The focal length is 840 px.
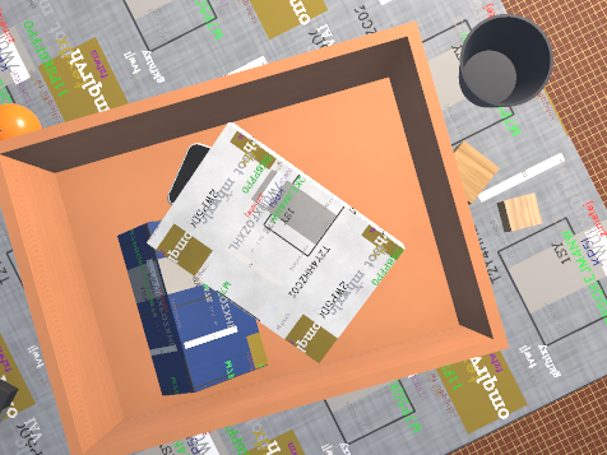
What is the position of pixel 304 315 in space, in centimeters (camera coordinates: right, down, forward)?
(0.0, 8.2, 77.3)

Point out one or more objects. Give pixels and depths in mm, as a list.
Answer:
- box [188,321]: 805 mm
- cup [504,61]: 913 mm
- block [519,213]: 878 mm
- book [276,242]: 765 mm

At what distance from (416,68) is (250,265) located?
9.10 inches

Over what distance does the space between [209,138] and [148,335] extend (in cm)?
22.6

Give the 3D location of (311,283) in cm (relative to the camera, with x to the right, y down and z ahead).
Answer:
(0.7, 5.2, 76.9)

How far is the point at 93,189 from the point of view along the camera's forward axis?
0.910m

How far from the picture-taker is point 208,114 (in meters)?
0.833

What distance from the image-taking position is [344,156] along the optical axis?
2.988ft

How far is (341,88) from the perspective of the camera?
900mm

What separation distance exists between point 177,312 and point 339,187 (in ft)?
0.757

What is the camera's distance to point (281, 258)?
767 millimetres

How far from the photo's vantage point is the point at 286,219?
0.762 metres

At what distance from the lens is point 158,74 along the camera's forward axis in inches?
36.13

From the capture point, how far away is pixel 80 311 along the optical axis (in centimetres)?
85.6
